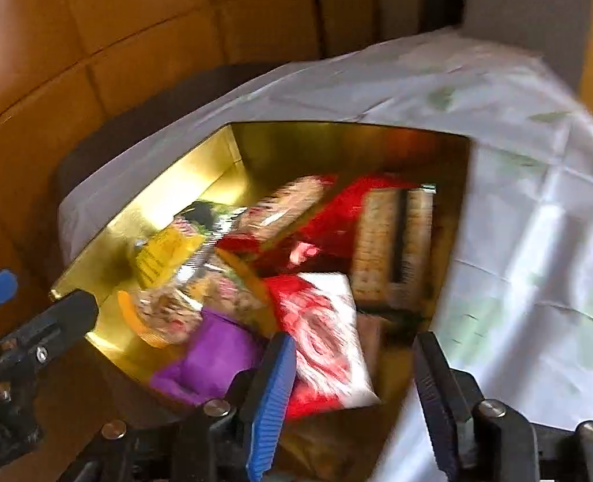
the gold tin tray at <223, 155> minus the spot at <397, 219> depth (centimeters) = 17.3
the spot at <289, 64> minus the white tablecloth at <590, 276> depth (centimeters) = 51.3
the spot at <535, 396> minus the spot at <505, 441> depth (centimeters) = 9.7
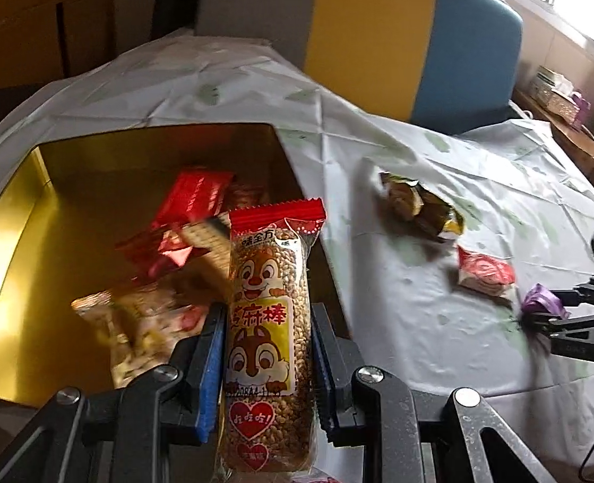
the snacks at <162, 259> minus the bar at <268, 349> depth (centimeters) = 10.5
the spot at <112, 70> minus the gold box at <2, 259> depth (centimeters) = 34.2
the spot at <286, 235> minus the spot at <351, 410> depth (centimeters) = 4.8
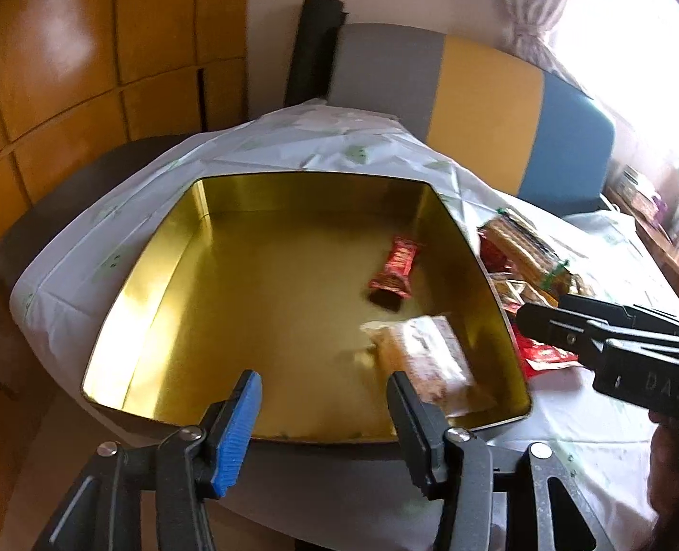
the small red wrapped bar at <395, 272> minus the gold-lined square tin at <144, 281> depth (centimeters) = 5.5
the spot at <145, 190> minus the spot at <96, 416> depth (centimeters) = 22.8
